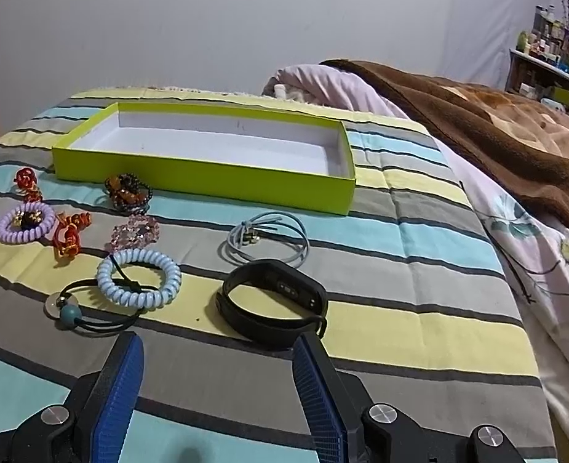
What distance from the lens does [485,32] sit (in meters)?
1.764

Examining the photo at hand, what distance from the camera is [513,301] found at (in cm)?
25.9

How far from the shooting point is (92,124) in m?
0.373

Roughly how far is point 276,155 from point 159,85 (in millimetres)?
1161

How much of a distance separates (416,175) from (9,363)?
0.403 meters

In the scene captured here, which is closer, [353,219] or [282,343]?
[282,343]

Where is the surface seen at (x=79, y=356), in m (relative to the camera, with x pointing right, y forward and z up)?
(-0.107, 0.172, -0.067)

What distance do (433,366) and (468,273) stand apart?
106 mm

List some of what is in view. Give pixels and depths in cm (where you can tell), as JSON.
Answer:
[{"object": "black wristband", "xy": [272, 304], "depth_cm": 23.0}, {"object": "empty lime-green tray", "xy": [206, 184], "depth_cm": 31.3}, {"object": "light-blue coil band", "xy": [138, 285]}, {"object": "purple coil band", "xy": [27, 224]}, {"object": "grey cord", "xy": [270, 229]}]

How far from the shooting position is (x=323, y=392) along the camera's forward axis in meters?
0.090

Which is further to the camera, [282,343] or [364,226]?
[364,226]

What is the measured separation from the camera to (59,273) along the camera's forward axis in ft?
0.727

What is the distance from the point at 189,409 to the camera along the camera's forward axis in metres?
0.162

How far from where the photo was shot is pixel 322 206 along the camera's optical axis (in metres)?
0.319

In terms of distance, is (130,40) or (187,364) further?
(130,40)

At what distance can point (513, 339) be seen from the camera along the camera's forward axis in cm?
22.5

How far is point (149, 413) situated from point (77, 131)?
309 millimetres

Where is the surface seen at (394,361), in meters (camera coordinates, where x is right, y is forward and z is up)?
(0.066, 0.204, -0.073)
